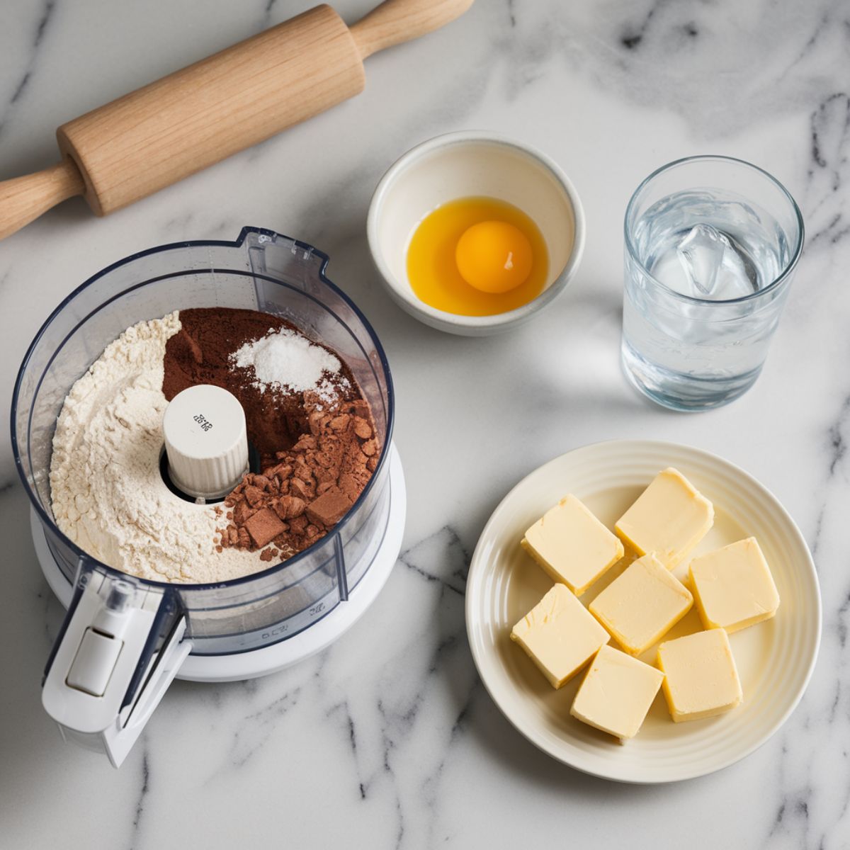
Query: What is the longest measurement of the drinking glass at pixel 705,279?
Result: 0.123 m
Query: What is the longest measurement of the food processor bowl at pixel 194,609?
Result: 0.247 m
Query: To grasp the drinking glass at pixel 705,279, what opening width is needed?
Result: 0.079 m
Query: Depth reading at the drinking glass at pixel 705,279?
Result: 0.841 m
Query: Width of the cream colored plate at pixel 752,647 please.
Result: 0.163 m
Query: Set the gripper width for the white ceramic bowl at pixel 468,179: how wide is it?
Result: 0.106 m
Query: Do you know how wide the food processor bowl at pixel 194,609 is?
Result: 0.176 m
